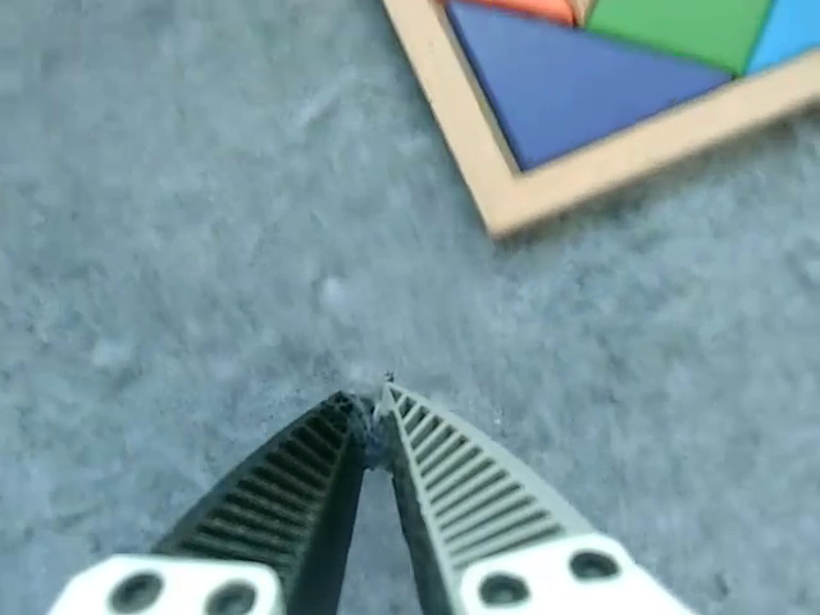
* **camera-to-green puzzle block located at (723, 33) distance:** 12.4 centimeters
